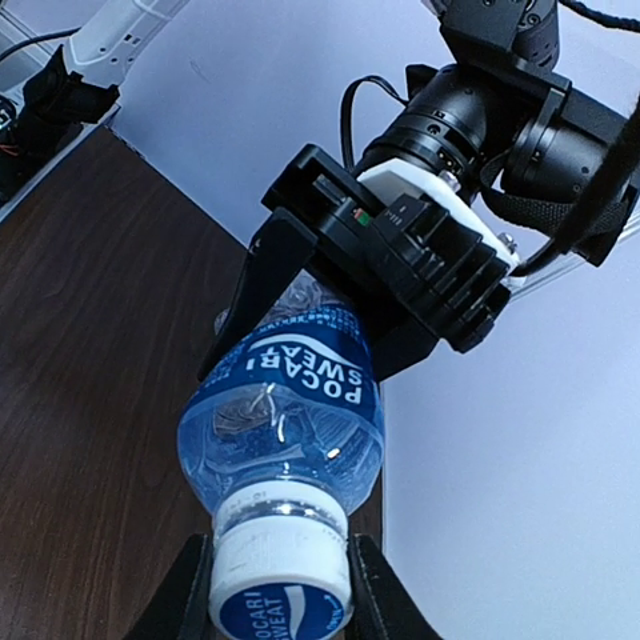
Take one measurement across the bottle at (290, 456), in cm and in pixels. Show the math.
Actual span ≈ 5.8 cm
Endpoints: (179, 456), (382, 456)
Span in the image = 382 − 179 = 203 px
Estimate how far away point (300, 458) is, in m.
0.107
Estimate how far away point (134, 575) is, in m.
0.360
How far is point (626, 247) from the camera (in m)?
0.653
